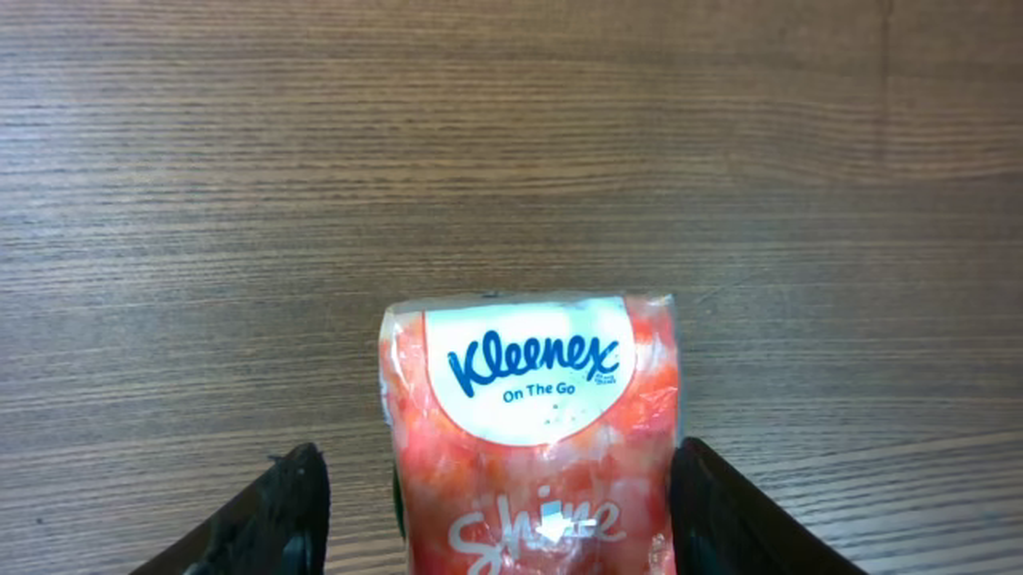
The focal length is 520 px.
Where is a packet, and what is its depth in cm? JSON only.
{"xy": [531, 382], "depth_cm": 8.3}
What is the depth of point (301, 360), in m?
0.190
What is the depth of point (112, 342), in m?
0.179
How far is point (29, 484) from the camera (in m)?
0.176
